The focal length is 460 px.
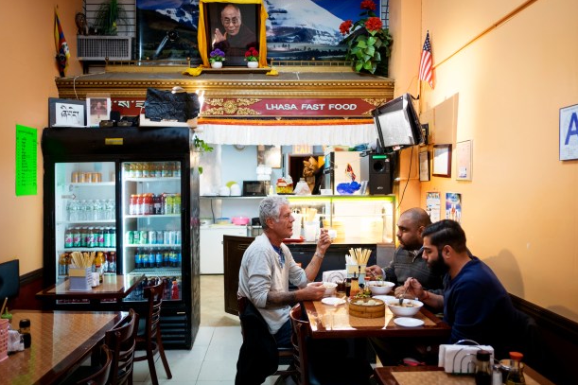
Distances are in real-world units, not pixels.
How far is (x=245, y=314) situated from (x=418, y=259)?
1741mm

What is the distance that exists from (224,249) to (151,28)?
369 centimetres

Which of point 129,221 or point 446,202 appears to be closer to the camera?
point 446,202

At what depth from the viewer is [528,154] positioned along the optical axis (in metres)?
3.29

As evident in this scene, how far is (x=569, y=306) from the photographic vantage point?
282 cm

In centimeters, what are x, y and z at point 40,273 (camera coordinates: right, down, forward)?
(-285, 93, 529)

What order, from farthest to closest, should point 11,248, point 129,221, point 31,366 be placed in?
point 129,221 → point 11,248 → point 31,366

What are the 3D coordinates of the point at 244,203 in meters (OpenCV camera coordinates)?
(-0.99, 0.25, 10.32)

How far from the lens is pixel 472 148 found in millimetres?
4217

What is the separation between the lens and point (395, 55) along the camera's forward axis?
620cm

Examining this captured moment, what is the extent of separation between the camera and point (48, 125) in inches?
219

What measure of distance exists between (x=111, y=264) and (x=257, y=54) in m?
3.55

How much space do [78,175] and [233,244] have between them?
7.00 feet

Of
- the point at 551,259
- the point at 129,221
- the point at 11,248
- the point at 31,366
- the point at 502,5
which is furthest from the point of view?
the point at 129,221

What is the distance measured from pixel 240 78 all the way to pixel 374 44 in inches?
75.6

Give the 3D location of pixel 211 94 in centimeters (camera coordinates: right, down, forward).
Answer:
(-106, -135, 634)

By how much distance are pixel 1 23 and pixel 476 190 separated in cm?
486

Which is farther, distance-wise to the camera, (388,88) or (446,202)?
(388,88)

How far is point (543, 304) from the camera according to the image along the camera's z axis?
122 inches

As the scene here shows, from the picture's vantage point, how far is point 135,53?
7097 mm

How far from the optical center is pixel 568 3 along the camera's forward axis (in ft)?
9.37

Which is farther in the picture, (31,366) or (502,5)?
(502,5)

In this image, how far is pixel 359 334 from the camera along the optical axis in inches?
110
